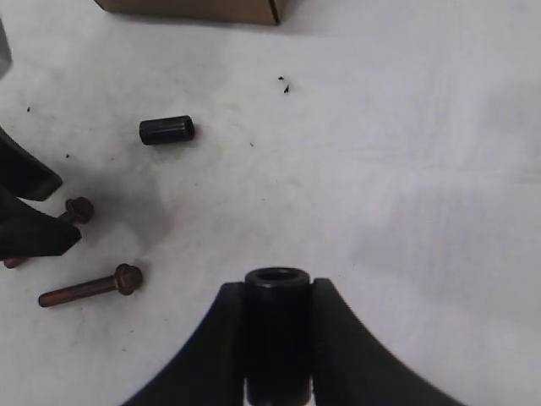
**Question:** Work out how far the loose sleeve at [166, 131] is from the camera's viewpoint. Use inches.
**Answer:** 10.5

**Question:** Between the surface at [446, 168] and the surface at [189, 36], which is further from where the shot was taken?
**Answer:** surface at [189, 36]

**Question:** What distance separates the surface at [257, 117] from the camera (inches)?
**Answer:** 10.7

**Question:** The surface at [405, 148] is how far from the camera (inches)?
**Answer:** 9.7

